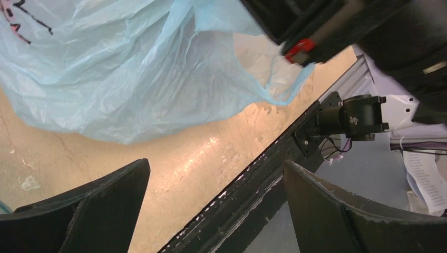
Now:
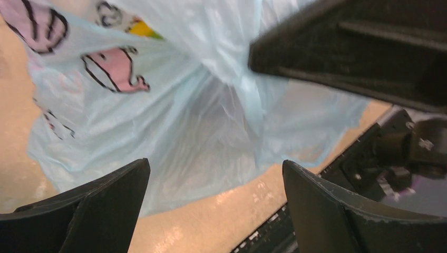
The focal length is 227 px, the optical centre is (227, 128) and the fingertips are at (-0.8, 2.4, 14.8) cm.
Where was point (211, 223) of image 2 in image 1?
[183, 183]
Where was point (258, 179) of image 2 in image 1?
[226, 141]
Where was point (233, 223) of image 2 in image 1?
[204, 183]
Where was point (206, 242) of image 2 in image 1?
[178, 202]
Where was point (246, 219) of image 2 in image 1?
[215, 179]
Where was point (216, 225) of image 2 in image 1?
[187, 185]
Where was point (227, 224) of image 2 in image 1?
[198, 184]
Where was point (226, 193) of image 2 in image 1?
[197, 152]
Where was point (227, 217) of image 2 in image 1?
[198, 178]
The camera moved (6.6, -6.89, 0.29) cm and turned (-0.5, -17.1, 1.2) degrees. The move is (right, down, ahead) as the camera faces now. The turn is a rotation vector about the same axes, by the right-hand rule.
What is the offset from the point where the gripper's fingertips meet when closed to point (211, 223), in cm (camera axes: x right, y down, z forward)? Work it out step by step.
Match in image 1: (183, 183)
Lens distortion: small
Without the rotation = (183, 183) rotated by (0.5, 17.1, -1.2) degrees = (253, 180)
Disparity in y = 180 - 223 = -43 px
Pixels from centre = 180 - 128 = 52 px
Depth = (focal length × move down - pixels from centre × move ahead) / disparity = (227 × (-6.89) - 52 × 0.29) / (-43) = (-1564.03 - 15.08) / (-43) = -1579.11 / (-43) = 36.7 cm
Right of the camera ≈ -2.5 cm
Down from the camera ≈ 15.5 cm
Offset = (right, down, depth) - fingertips = (-2.5, 15.5, 36.7) - (-0.8, 2.4, 14.8) = (-1.7, 13.1, 21.9) cm
Between the fingers? no
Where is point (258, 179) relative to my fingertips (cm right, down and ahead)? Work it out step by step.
Match in image 1: (226, 141)
Lens distortion: small
Without the rotation = (226, 141) rotated by (0.5, 17.1, -1.2) degrees = (296, 139)
Disparity in y = 139 - 179 = -40 px
Pixels from centre = 139 - 128 = 11 px
Depth = (focal length × move down - pixels from centre × move ahead) / disparity = (227 × (-6.89) - 11 × 0.29) / (-40) = (-1564.03 - 3.19) / (-40) = -1567.22 / (-40) = 39.2 cm
Right of the camera ≈ 5.4 cm
Down from the camera ≈ 8.9 cm
Offset = (right, down, depth) - fingertips = (5.4, 8.9, 39.2) - (-0.8, 2.4, 14.8) = (6.2, 6.5, 24.4) cm
Between the fingers? no
